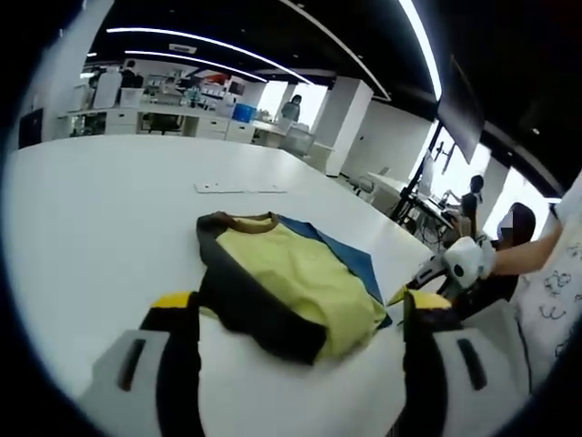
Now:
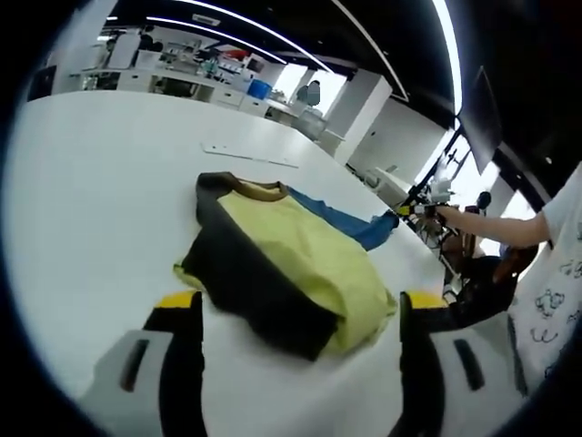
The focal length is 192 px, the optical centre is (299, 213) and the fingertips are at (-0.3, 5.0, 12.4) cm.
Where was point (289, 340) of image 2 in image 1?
[288, 350]
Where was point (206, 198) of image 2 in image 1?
[206, 239]
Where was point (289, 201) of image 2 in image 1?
[280, 229]
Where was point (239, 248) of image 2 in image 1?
[238, 280]
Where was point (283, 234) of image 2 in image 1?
[276, 262]
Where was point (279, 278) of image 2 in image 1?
[274, 303]
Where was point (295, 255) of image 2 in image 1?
[287, 281]
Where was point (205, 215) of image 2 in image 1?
[207, 255]
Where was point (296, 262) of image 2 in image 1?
[289, 287]
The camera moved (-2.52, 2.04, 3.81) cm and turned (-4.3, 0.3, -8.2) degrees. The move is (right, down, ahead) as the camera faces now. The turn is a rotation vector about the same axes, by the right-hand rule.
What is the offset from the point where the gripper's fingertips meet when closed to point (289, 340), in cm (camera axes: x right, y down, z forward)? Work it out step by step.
Same point in image 1: (288, 350)
Lens distortion: too large to triangulate
Estimated depth ≈ 15.4 cm
Right of the camera ≈ -1.0 cm
Down from the camera ≈ 12.1 cm
Offset = (right, down, depth) - fingertips = (-1.0, 12.1, 15.4) - (-0.3, 5.0, 12.4) = (-0.7, 7.1, 3.0) cm
Would the fingertips close on that exact spot? no
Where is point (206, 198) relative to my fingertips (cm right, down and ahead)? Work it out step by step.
Same point in image 1: (206, 239)
Lens distortion: too large to triangulate
Estimated depth ≈ 24.1 cm
Right of the camera ≈ -12.7 cm
Down from the camera ≈ -2.2 cm
Offset = (right, down, depth) - fingertips = (-12.7, -2.2, 24.1) - (-0.3, 5.0, 12.4) = (-12.4, -7.2, 11.7) cm
Would the fingertips close on that exact spot? no
